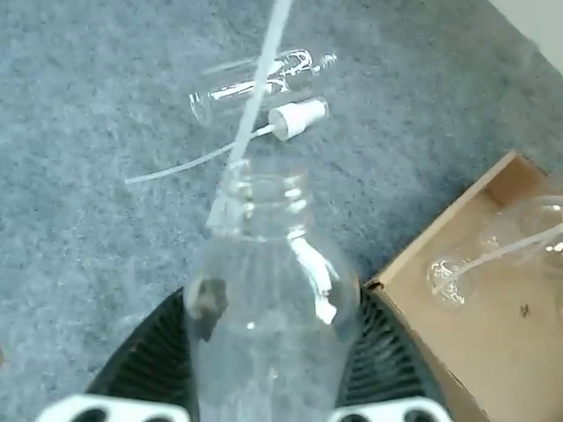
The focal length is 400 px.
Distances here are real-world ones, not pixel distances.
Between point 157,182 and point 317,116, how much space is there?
119 millimetres

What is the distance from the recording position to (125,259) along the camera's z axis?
0.22 meters

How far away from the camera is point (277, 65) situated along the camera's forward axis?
1.029ft

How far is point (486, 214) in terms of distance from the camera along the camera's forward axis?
291mm

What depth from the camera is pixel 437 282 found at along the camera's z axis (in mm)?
256

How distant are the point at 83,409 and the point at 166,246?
0.16 metres

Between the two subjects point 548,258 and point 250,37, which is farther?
point 250,37

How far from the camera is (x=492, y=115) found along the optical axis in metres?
0.34

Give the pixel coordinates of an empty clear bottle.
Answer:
(295, 73)

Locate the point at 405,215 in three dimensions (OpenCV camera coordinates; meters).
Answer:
(0.079, 0.003, 0.276)

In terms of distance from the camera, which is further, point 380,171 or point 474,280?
point 380,171

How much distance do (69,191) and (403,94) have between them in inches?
10.15

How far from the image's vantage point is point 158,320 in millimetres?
97

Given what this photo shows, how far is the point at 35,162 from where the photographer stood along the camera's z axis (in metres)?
0.23

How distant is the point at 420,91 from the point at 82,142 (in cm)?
26.2

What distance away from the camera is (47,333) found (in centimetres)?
19.5

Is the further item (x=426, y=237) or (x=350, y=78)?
(x=350, y=78)

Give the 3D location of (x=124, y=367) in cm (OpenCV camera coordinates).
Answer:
(-3.4, 3.2, 8.1)
